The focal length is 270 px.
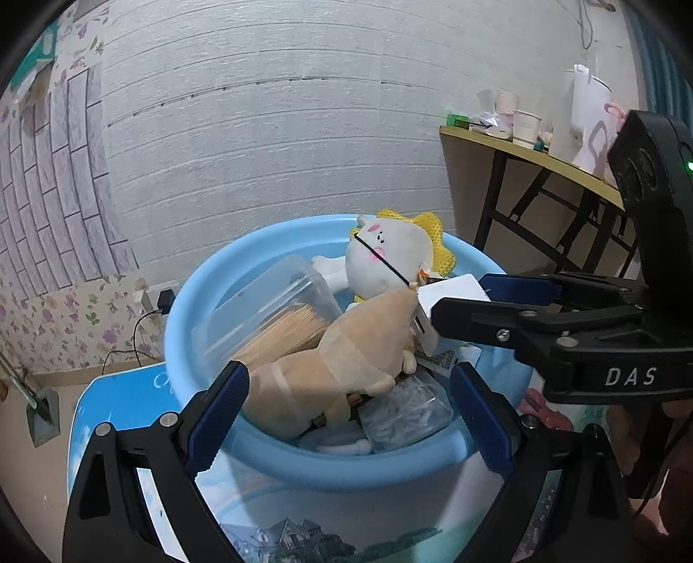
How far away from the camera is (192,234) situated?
1.932ft

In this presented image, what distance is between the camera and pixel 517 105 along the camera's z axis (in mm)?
543

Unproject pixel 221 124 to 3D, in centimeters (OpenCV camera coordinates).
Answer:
(-28.5, -37.0, 46.3)

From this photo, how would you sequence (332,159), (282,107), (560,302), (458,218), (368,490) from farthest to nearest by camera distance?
1. (458,218)
2. (332,159)
3. (282,107)
4. (560,302)
5. (368,490)

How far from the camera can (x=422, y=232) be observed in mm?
204

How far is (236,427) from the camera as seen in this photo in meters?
0.097

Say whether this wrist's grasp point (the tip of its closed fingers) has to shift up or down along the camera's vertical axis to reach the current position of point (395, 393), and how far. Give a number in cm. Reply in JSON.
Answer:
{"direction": "down", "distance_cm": 2.7}

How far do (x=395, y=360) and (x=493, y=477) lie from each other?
0.446 feet

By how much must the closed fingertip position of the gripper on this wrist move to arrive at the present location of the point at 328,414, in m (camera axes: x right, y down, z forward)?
(-0.010, 0.033, 0.002)

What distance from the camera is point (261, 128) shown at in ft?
1.655

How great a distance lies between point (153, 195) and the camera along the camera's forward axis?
0.490 metres

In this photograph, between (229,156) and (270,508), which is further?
(229,156)

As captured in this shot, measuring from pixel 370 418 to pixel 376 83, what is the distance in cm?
69.5

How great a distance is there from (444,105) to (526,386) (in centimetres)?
77.6

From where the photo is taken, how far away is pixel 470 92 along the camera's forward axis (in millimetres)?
578

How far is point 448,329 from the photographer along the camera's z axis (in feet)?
0.382

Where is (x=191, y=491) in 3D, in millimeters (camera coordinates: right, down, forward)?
(-36, 47, 40)

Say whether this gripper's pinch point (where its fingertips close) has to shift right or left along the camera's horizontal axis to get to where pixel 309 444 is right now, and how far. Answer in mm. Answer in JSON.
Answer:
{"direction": "left", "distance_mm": 21}

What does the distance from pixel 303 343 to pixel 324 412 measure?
0.137ft

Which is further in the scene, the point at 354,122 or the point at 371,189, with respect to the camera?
the point at 371,189

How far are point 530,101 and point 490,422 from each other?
1137 millimetres

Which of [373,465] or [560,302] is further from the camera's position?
[560,302]

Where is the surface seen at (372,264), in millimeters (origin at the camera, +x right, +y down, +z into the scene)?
(19, -20, 207)

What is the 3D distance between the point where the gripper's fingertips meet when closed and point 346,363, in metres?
0.005

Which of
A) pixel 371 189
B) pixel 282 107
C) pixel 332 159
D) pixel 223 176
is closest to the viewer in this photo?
pixel 282 107

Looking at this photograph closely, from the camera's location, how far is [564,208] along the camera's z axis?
0.541 m

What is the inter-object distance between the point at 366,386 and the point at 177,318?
0.126 m
